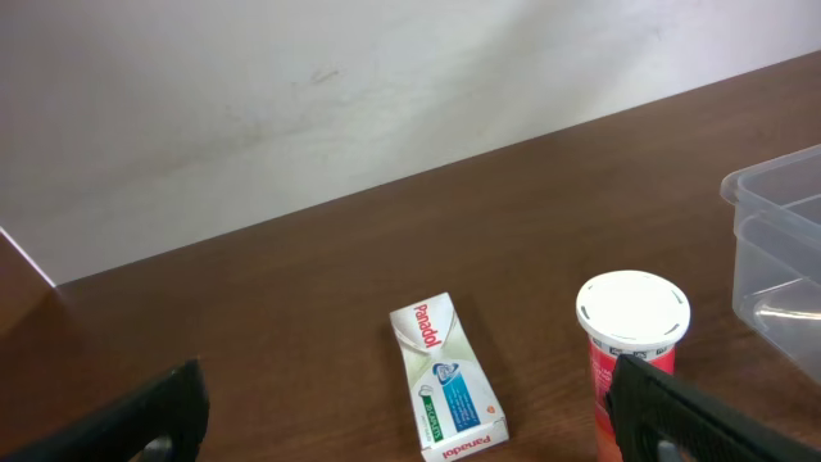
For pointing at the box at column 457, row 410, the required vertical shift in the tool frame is down.
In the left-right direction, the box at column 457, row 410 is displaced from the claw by 2.7 cm right.
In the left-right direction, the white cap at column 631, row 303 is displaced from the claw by 7.7 cm right.
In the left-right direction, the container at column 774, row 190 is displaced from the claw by 21.5 cm right.
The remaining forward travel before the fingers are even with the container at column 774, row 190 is 16.0 cm.
